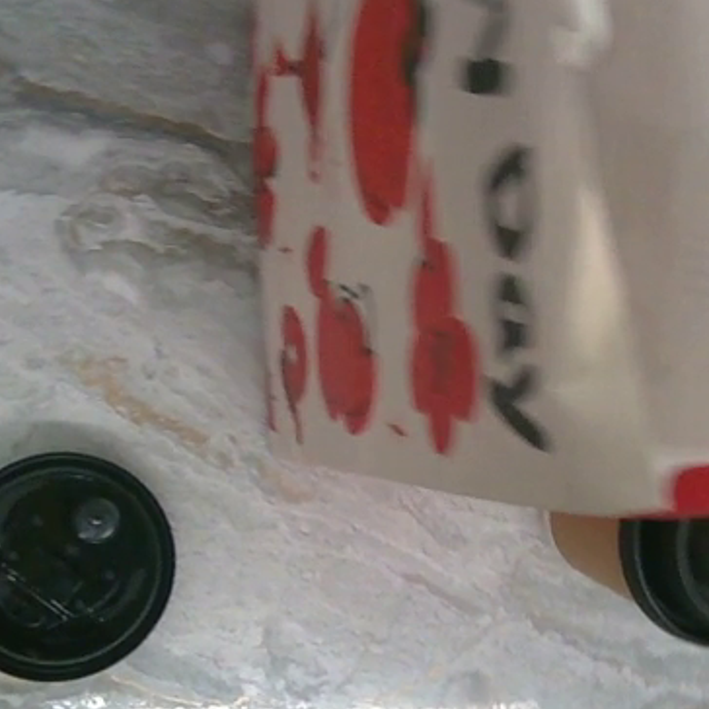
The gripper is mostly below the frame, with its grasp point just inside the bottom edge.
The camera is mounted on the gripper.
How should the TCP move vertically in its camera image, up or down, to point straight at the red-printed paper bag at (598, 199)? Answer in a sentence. The gripper, to aim squarely at the red-printed paper bag, must move in the image up.
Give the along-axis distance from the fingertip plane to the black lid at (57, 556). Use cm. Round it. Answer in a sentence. Depth-wise, along the approach, the black lid at (57, 556) lies in front of the fingers by 19 cm.
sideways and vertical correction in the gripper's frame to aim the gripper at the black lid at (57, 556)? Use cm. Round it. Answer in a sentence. The alignment correction needed for the black lid at (57, 556) in the gripper frame is 12 cm to the left and 12 cm down.
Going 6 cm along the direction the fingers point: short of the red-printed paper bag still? No.
